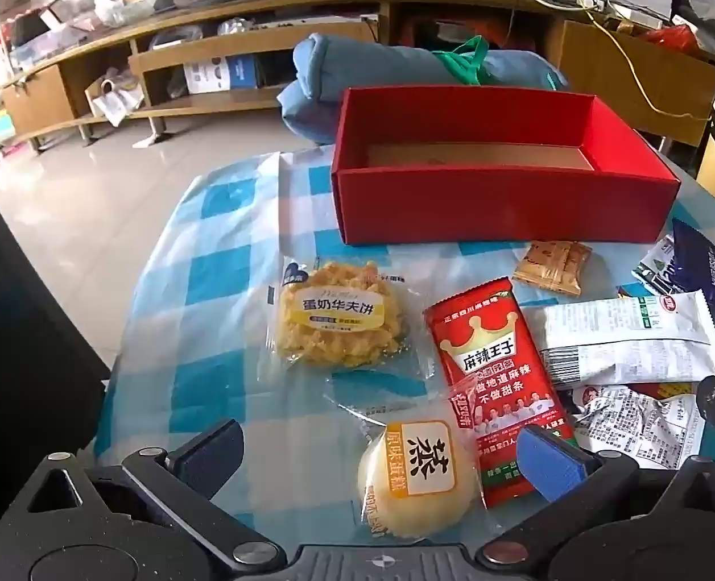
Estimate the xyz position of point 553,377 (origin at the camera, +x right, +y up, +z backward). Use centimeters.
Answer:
(11.2, -4.9, -22.2)

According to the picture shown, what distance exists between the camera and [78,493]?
0.065 meters

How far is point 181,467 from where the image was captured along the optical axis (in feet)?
0.315

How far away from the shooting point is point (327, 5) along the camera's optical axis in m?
0.885

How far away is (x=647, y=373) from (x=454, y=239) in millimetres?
183

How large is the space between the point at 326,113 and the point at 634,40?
2.556 ft

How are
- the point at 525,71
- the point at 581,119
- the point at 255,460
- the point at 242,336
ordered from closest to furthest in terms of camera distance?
the point at 255,460 < the point at 242,336 < the point at 581,119 < the point at 525,71

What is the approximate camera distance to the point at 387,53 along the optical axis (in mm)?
466

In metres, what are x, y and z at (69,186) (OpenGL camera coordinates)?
(-0.932, 0.357, -1.116)

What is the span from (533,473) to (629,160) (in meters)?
0.362

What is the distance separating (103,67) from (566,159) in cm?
155.4

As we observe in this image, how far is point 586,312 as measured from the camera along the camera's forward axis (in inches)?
9.43

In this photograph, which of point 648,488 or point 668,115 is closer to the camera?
point 648,488

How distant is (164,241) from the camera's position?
0.379 meters

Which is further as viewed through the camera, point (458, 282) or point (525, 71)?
point (525, 71)

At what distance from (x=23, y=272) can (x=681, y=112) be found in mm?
1245

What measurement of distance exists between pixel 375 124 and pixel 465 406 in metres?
0.325

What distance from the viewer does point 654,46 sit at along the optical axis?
668 millimetres

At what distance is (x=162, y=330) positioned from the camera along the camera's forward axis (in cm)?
30.5

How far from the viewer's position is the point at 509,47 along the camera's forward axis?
879 mm

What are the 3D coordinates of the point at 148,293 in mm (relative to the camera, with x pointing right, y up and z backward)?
(-180, 0, -336)

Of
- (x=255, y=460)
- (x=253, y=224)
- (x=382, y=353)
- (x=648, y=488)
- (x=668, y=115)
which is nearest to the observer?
(x=648, y=488)

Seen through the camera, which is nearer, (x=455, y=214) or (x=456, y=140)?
(x=455, y=214)
